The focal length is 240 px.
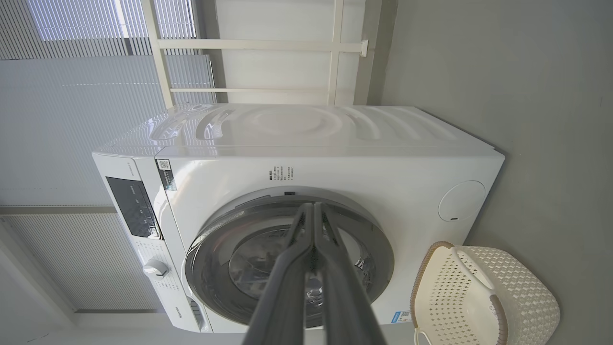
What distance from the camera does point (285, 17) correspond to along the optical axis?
0.97 meters

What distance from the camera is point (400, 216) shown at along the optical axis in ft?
1.62

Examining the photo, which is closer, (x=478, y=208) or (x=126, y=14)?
(x=478, y=208)

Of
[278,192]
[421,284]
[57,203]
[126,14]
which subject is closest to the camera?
[278,192]

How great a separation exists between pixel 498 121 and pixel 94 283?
2.40 metres

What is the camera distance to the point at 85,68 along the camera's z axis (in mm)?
1012

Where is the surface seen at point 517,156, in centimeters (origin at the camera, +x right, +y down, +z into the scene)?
(40.0, -2.6, 42.9)

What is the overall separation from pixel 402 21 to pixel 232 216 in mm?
953

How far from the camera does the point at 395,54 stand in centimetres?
95.6

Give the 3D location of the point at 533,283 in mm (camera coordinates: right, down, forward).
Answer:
(351, 176, 343)

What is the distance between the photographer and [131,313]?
1.77 metres

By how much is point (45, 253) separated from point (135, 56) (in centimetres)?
150.1

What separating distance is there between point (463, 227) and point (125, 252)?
1.87m

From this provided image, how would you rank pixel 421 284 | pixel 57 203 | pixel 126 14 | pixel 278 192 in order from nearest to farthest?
pixel 278 192, pixel 421 284, pixel 126 14, pixel 57 203

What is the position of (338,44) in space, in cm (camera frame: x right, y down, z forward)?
(14.3, -54.3, 100.9)

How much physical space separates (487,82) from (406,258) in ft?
1.43

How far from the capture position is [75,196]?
1.28m

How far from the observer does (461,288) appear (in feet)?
1.75

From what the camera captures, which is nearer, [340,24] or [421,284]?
[421,284]

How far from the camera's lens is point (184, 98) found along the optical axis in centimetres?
107.4

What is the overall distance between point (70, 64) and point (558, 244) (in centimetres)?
170.9

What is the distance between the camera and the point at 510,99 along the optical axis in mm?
442

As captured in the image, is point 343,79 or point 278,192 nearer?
point 278,192
